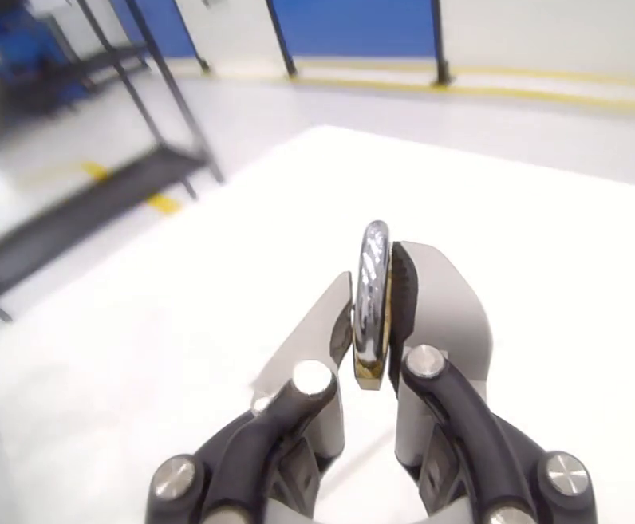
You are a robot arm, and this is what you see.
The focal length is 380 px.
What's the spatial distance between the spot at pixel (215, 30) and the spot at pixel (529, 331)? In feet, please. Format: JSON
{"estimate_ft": 13.8}
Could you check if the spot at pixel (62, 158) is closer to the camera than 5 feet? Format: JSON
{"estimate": false}
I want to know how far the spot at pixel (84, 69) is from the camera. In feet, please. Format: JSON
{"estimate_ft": 3.6}
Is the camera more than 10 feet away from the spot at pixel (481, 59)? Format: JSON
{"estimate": false}
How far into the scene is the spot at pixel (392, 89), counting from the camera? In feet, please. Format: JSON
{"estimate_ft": 7.8}
